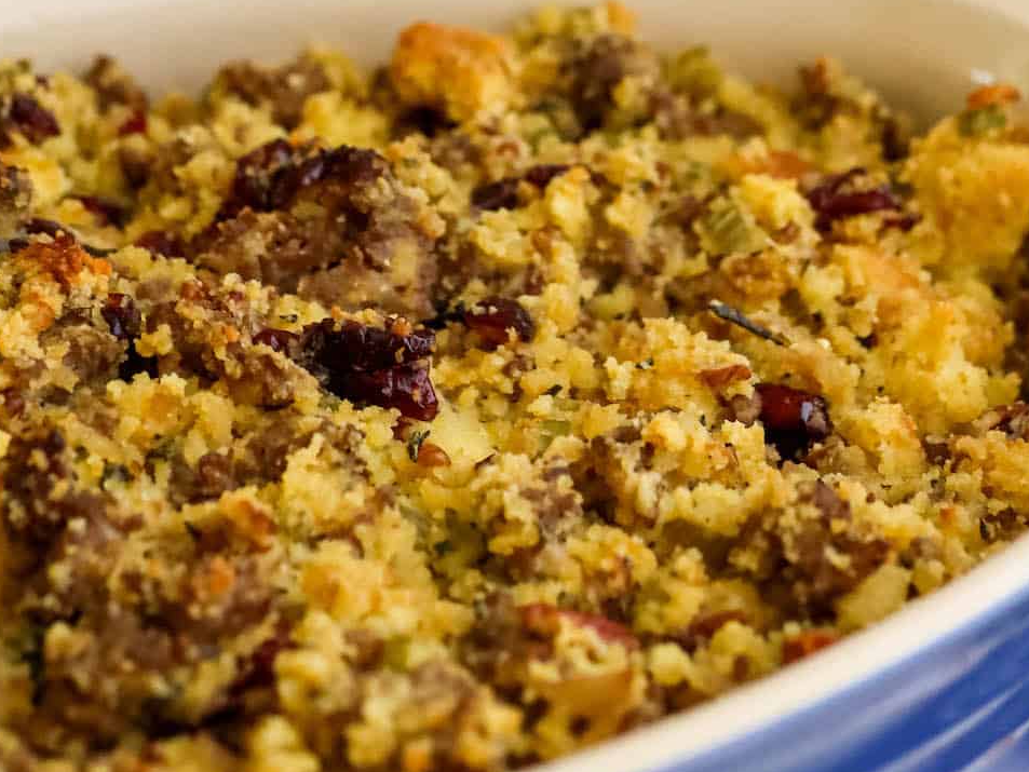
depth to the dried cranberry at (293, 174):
40.3 cm.
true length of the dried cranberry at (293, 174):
2.2 cm.
